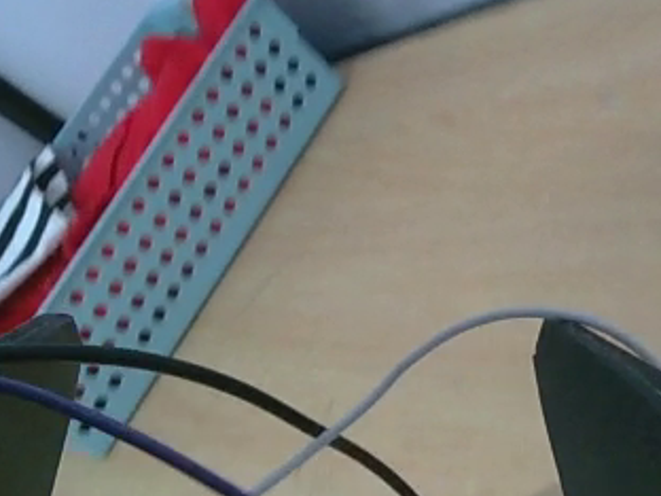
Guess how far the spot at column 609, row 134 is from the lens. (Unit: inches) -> about 12.7 in
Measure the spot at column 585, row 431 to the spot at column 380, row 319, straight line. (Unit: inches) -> about 9.4 in
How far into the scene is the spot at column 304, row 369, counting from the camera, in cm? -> about 38.3 cm
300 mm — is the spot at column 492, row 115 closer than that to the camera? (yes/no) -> no
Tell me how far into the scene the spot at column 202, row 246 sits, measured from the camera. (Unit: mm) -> about 477 mm
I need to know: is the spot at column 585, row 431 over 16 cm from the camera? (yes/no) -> no
